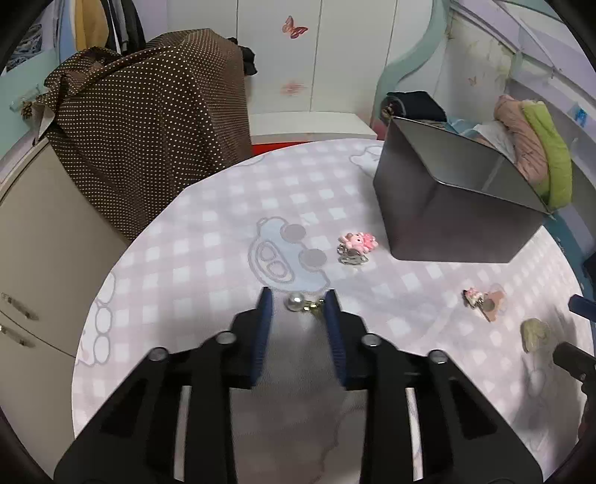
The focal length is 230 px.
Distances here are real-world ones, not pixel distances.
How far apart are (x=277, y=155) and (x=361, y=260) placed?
14.3 cm

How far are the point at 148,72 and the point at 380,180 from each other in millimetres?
479

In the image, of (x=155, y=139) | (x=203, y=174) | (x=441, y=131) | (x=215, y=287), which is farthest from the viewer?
(x=203, y=174)

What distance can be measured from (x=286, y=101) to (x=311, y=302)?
4.027ft

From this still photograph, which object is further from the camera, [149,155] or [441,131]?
[149,155]

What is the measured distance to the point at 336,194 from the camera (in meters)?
0.191

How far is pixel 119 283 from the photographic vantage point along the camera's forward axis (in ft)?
0.413

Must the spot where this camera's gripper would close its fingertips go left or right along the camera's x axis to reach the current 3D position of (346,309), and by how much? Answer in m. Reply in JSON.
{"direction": "right", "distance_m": 0.028}

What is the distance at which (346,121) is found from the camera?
106.3 cm

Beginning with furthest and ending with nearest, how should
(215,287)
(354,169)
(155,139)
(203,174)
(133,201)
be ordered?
(133,201), (203,174), (155,139), (354,169), (215,287)

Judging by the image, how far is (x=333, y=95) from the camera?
107.5 centimetres

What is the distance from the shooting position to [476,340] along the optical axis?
0.109m

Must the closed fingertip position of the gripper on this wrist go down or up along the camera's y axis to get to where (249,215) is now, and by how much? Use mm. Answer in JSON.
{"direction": "up", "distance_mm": 53}

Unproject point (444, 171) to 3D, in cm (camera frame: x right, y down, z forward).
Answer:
(14.6, -6.9, 18.8)

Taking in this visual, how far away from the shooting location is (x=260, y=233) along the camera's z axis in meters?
0.160

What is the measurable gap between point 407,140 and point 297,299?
0.123 meters

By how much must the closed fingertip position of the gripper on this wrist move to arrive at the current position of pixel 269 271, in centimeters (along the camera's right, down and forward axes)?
(-1.8, -1.5, 1.1)

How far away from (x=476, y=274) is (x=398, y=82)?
1.326 meters

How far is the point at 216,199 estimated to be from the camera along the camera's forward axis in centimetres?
18.1

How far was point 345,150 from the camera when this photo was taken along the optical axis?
241 mm

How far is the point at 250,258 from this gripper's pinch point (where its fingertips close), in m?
0.042

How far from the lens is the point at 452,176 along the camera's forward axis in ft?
0.625

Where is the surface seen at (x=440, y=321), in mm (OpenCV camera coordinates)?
(92, 53, 121)

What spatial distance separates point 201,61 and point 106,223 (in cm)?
62.0

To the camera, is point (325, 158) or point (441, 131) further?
point (325, 158)

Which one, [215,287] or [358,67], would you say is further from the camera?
[358,67]

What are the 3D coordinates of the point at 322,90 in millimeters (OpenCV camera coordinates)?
(130, -807, 1045)
